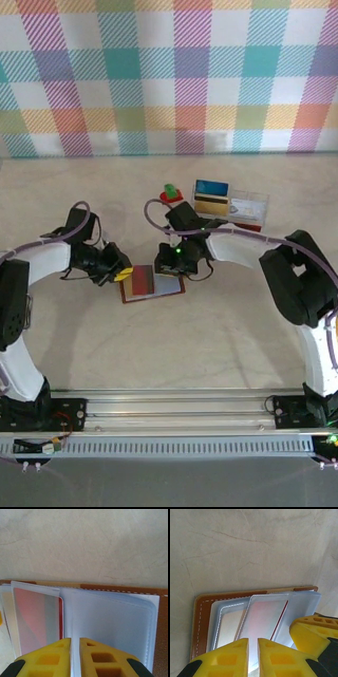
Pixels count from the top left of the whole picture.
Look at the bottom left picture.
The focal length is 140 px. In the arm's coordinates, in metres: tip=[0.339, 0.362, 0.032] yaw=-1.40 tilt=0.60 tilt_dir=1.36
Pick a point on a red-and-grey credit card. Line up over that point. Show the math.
Red-and-grey credit card: at (36, 621)
Where the gripper would land: (85, 635)
Gap right in the picture ≈ -0.052 m
Gap up in the picture ≈ 0.000 m
Picture right, in the arm's axes = (cos(yaw), sin(yaw)) = (cos(-1.40), sin(-1.40)) = (0.170, -0.985)
Picture up, in the arm's axes = (-sin(yaw), cos(yaw)) = (0.985, 0.170)
Move = gap right * picture right + gap up * picture up = -0.052 * (0.170, -0.985) + 0.000 * (0.985, 0.170) = (-0.009, 0.051) m
Goal = tip + move = (0.339, 0.362) + (-0.009, 0.051) = (0.330, 0.413) m
Distance to move = sqrt((-0.009)^2 + 0.051^2) = 0.052 m
Already lined up (within 0.02 m)? 0.052 >= 0.02, so no
